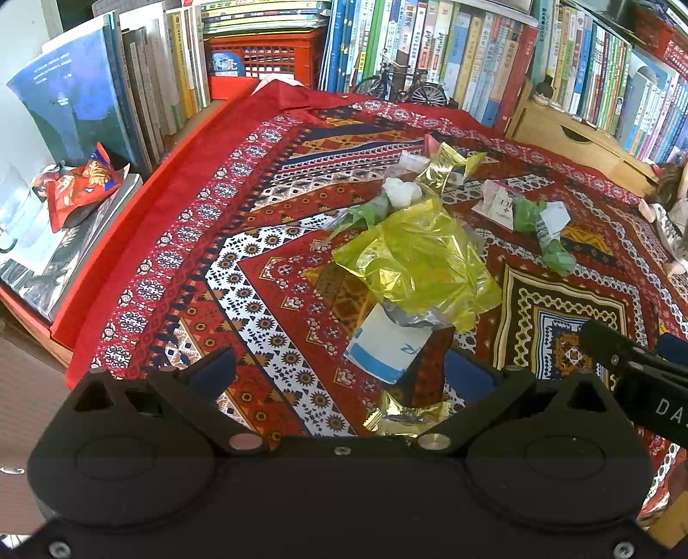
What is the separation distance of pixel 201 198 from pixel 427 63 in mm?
449

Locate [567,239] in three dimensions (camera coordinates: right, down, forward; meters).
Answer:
(0.327, -0.046, 0.379)

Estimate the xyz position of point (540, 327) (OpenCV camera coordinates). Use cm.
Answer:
(22.3, 6.3, 30.6)

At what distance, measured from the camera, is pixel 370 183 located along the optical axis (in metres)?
0.398

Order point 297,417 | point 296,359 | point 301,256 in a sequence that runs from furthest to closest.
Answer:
1. point 301,256
2. point 296,359
3. point 297,417

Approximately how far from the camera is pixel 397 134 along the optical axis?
0.480 meters

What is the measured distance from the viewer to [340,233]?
35.4 centimetres

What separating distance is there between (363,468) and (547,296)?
0.367 meters

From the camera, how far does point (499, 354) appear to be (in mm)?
288

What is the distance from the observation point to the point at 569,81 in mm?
411

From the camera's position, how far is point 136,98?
340mm

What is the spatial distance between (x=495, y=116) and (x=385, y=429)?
56.8cm

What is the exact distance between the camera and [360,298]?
0.316m

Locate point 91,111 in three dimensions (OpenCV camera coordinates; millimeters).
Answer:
(-327, -209, 284)

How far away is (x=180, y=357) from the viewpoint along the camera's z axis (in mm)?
267

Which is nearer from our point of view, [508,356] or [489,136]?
[508,356]

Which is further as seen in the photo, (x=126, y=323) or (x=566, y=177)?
(x=566, y=177)

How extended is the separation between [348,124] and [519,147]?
310 millimetres

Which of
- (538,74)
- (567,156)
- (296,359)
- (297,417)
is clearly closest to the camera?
(297,417)

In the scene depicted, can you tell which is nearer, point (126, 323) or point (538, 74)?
point (126, 323)

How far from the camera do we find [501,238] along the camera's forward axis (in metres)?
0.367

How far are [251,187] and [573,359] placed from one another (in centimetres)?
44.2

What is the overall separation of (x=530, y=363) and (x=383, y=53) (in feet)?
1.721
